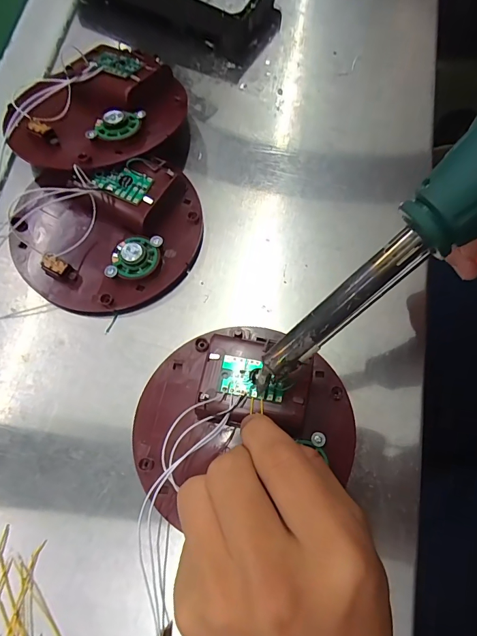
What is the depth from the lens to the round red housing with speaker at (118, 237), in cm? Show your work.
Edges: (7, 237), (202, 237)
Physical size across the view: about 12.3 cm
Apparent size = 202 - 7 = 195 px
Focal length: about 380 px
Distance = focal length * physical size / apparent size = 380 * 12.3 / 195 = 24.0 cm
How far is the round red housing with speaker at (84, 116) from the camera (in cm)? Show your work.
Edges: (23, 160), (171, 70)
Physical size across the view: about 11.8 cm
Apparent size = sqrt((171 - 23)^2 + (160 - 70)^2) = 173 px
Distance = focal length * physical size / apparent size = 380 * 11.8 / 173 = 25.9 cm
